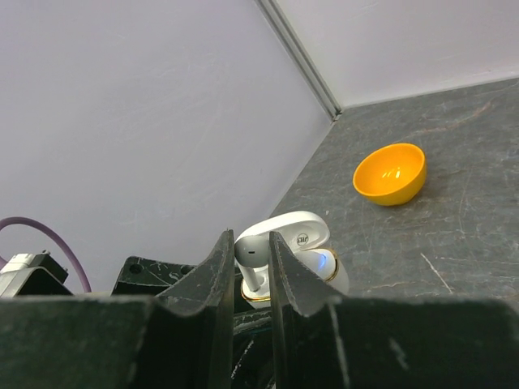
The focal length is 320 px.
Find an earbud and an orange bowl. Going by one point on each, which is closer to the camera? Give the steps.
Earbud: pixel (251, 249), depth ~ 14.9 cm
Orange bowl: pixel (390, 176), depth ~ 52.0 cm
Compare the depths: 14.9 < 52.0
Closer: earbud
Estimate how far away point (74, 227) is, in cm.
55.8
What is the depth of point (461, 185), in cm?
45.8
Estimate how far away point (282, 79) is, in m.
0.798
